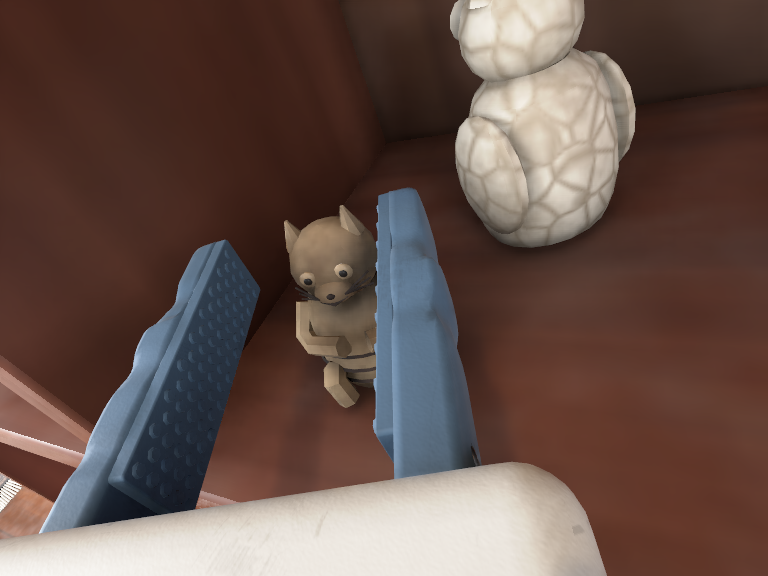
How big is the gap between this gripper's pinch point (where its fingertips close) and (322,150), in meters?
0.15

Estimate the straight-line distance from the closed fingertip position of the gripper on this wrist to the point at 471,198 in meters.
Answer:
0.07

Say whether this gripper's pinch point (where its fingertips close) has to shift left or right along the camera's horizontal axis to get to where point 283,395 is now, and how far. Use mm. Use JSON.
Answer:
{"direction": "left", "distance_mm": 41}

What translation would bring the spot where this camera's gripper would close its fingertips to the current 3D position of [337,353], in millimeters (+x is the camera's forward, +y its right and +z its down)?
(11, -16, 40)

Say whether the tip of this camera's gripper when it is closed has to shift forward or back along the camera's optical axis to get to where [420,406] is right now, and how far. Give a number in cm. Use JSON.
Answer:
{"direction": "back", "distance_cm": 6.3}

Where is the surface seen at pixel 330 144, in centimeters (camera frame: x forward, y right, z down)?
(27.2, -3.2, -8.6)

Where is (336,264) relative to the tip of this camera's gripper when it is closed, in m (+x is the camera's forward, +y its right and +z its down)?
(-0.003, -0.015, 0.012)

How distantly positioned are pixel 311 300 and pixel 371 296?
0.073 feet

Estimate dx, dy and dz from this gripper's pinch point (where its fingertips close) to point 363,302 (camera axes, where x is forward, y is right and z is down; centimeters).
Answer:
(0.9, -0.8, 2.3)

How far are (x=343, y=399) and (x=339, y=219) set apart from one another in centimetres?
6.4

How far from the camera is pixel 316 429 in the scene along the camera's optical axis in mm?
165

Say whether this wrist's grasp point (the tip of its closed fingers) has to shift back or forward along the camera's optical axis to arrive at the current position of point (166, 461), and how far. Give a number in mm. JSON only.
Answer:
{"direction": "back", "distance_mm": 43}

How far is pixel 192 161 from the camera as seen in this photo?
0.607 feet

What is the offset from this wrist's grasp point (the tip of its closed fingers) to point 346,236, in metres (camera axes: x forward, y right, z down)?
(-0.001, -0.012, 0.003)

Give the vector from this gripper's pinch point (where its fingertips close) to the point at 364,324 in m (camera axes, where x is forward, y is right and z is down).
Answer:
(0.011, -0.007, 0.030)

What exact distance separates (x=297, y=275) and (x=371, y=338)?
1.19 inches

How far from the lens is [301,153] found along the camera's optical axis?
248 mm

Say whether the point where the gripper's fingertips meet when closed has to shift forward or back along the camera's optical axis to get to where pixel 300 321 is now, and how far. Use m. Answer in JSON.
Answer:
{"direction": "forward", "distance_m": 0.023}

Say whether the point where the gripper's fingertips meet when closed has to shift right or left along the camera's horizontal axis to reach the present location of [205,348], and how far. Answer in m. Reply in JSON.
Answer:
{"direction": "left", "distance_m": 0.046}

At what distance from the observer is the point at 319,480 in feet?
0.49
